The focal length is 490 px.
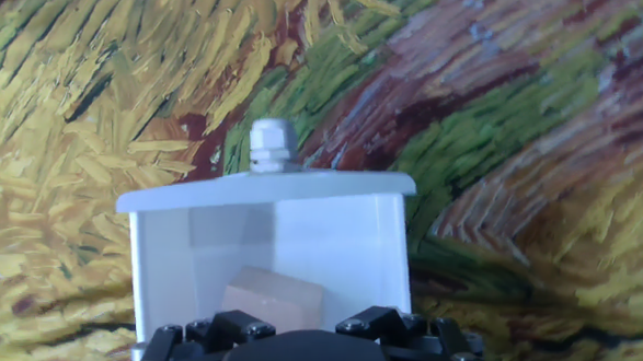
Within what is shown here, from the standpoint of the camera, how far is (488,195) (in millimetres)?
453

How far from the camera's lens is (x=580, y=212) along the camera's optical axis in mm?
450

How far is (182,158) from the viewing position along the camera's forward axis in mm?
460

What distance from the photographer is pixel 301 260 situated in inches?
13.95

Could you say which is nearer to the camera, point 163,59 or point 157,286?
point 157,286

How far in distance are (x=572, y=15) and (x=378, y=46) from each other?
0.175 metres

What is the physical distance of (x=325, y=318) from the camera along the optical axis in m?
0.351

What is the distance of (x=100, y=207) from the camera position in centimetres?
46.3

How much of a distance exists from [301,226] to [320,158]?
11.7cm

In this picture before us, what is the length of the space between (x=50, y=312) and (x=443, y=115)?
0.409m

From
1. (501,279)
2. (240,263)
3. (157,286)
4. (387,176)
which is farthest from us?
(501,279)

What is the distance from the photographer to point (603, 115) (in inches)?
17.67

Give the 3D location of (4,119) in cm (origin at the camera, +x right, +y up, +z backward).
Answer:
(-29.8, 5.7, -46.4)

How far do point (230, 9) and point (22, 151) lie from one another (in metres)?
0.237

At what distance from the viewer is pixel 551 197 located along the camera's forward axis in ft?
1.480

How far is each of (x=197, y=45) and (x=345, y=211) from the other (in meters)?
0.225

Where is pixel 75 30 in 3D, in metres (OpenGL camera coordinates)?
(-0.230, 0.141, -0.460)

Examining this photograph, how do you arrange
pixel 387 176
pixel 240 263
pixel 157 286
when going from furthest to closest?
pixel 240 263
pixel 157 286
pixel 387 176

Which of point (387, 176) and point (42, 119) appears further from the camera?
point (42, 119)

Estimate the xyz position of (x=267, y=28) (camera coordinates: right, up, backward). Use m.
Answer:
(-0.050, 0.140, -0.456)

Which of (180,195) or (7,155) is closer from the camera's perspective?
(180,195)

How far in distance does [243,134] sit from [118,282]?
18.2cm

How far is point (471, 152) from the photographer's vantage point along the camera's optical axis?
45.3 centimetres
